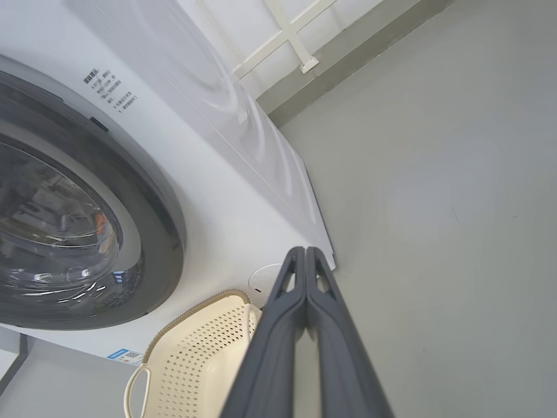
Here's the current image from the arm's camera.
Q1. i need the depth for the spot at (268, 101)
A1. About 1.008 meters

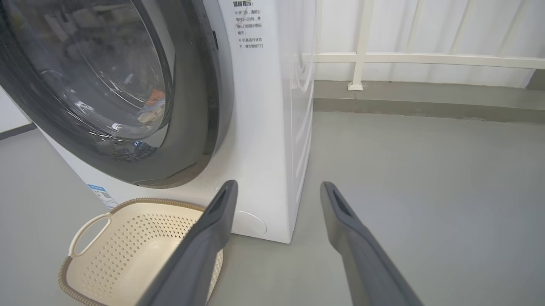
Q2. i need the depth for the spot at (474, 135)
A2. About 0.734 meters

